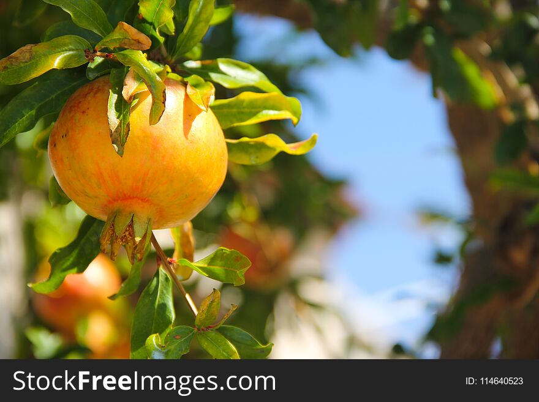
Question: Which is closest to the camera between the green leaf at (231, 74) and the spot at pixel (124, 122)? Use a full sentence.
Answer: Of the green leaf at (231, 74) and the spot at pixel (124, 122), the shallower in depth is the spot at pixel (124, 122).

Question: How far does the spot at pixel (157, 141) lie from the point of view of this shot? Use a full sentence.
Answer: The z-distance from the camera to the spot at pixel (157, 141) is 16.5 inches.

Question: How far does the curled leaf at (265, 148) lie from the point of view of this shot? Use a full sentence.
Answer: The curled leaf at (265, 148) sits 19.0 inches from the camera.

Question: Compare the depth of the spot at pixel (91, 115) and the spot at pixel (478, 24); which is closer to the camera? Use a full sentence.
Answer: Between the spot at pixel (91, 115) and the spot at pixel (478, 24), the lens is nearest to the spot at pixel (91, 115).

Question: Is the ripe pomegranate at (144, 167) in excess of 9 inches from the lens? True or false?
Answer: true

